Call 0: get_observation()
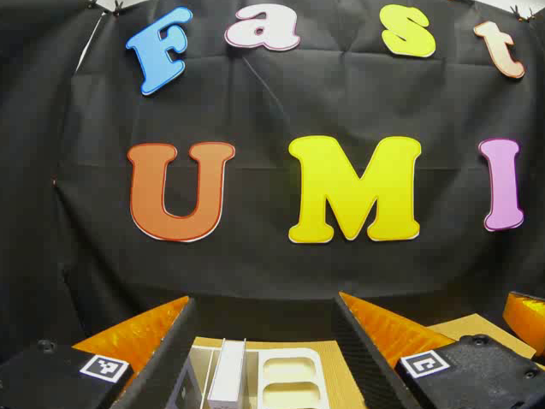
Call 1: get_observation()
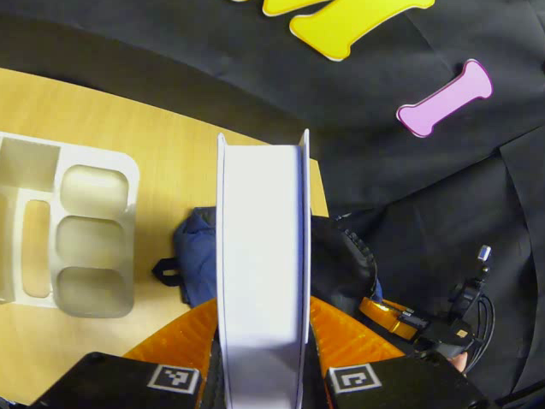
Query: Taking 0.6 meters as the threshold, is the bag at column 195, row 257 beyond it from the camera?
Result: no
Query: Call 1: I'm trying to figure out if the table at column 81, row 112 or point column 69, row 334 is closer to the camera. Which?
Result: point column 69, row 334
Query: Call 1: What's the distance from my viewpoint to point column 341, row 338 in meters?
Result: 0.099 meters
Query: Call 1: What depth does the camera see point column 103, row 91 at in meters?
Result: 0.443 meters
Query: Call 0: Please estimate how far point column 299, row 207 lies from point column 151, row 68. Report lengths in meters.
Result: 0.588 meters
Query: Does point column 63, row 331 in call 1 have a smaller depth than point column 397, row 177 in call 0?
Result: yes
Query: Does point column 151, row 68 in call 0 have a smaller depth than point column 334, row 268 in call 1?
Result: no
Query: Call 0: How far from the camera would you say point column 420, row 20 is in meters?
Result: 0.576 meters
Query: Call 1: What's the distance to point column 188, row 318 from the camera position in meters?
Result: 0.113 meters
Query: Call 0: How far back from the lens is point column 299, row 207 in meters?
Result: 0.611 meters
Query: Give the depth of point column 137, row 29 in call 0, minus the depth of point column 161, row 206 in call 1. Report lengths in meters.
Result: 0.124 meters
